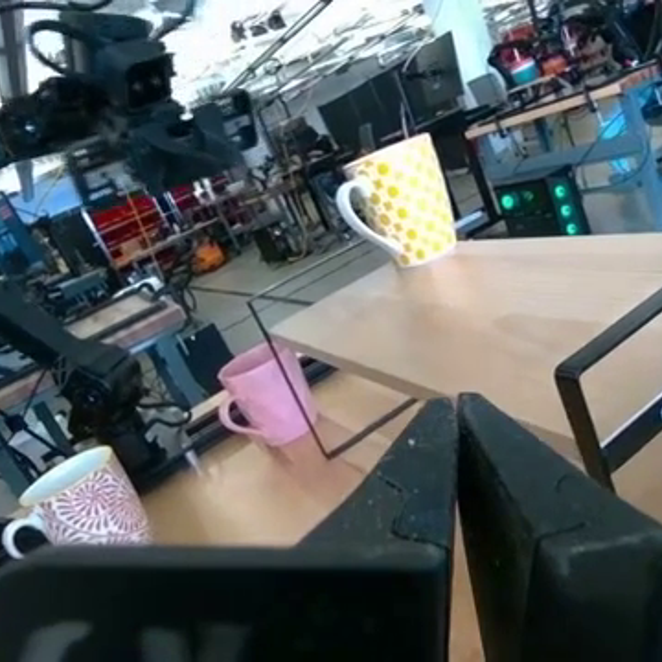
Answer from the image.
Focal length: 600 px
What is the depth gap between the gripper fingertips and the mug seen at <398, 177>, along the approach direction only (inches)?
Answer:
17
